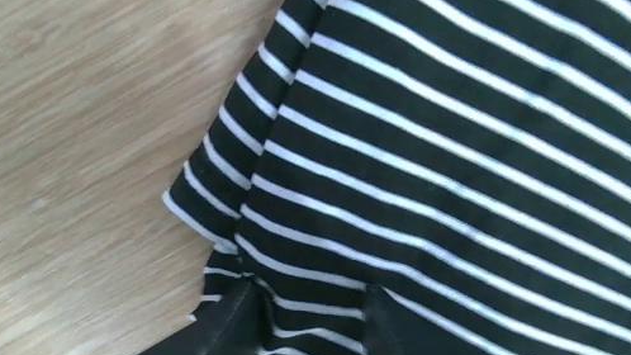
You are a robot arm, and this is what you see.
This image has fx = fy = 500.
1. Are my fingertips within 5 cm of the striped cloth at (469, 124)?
No
